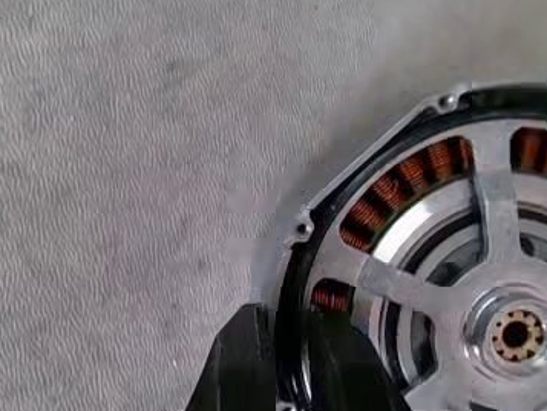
Question: Let me check the distance from the spot at pixel x=253, y=129 to the motor housing at pixel x=501, y=328. [centimetres] Return JSON.
Answer: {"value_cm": 5.9}

Question: I want the one farther from the camera, the spot at pixel x=253, y=129 or the spot at pixel x=287, y=371. Return JSON.
Answer: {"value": "spot at pixel x=253, y=129"}

Question: depth from camera for the motor housing at pixel x=501, y=328
[centimetres] Return JSON.
Answer: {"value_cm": 9.7}

Question: What's the distance from my viewpoint to the spot at pixel x=83, y=367? [centimetres] Return JSON.
Answer: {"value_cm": 11.0}

Question: depth of the spot at pixel x=89, y=109
[centimetres] Return JSON.
Answer: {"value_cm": 11.1}

Question: How far does the spot at pixel x=506, y=397 lie from the point of view of this shot? [centimetres] Return JSON.
Answer: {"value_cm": 9.8}

Question: For the log: distance between the spot at pixel x=383, y=255 and the spot at pixel x=83, y=367? [centimetres] Return JSON.
Answer: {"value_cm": 5.8}

